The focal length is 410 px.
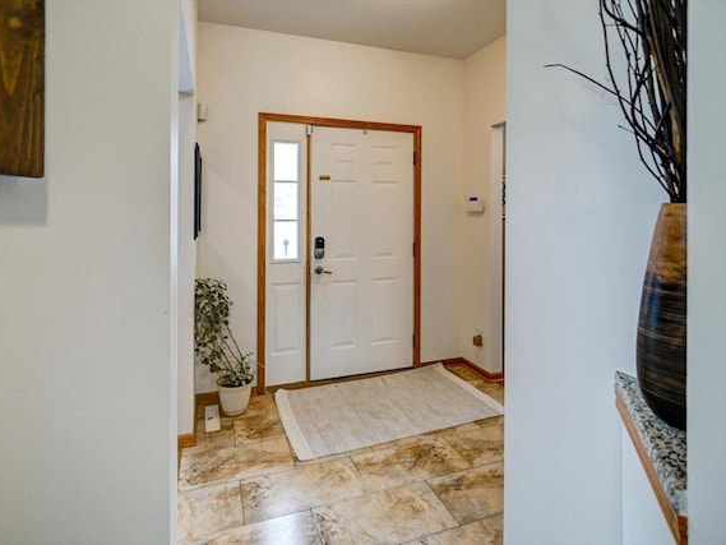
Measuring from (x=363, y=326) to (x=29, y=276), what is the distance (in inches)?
110

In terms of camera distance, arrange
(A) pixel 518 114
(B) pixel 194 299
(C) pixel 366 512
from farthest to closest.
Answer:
(B) pixel 194 299, (C) pixel 366 512, (A) pixel 518 114

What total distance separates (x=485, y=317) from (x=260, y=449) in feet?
7.07

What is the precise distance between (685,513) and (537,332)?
733 mm

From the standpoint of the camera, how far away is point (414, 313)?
148 inches

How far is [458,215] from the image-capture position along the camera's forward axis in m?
3.86

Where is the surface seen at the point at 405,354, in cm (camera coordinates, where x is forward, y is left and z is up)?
(373, -38, -73)

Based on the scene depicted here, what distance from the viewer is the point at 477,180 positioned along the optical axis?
3.63 m

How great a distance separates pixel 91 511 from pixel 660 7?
5.07 feet

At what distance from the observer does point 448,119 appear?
3.76 m

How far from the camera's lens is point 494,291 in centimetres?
354

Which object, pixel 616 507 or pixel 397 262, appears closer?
pixel 616 507

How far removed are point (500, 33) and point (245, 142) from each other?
2.15m

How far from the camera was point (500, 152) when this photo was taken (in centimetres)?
347

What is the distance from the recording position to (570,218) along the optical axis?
1.10m

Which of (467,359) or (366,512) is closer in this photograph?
(366,512)

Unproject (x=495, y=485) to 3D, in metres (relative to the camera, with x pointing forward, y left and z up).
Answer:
(2.06, -0.65, -1.05)

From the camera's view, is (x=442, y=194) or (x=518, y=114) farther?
(x=442, y=194)

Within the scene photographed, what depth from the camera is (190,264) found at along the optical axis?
238 centimetres

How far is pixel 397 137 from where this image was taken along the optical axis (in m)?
3.59

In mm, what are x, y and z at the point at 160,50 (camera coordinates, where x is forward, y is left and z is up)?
(1011, 503, 550)

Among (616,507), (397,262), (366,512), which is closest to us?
(616,507)

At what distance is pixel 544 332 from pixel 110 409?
116 centimetres
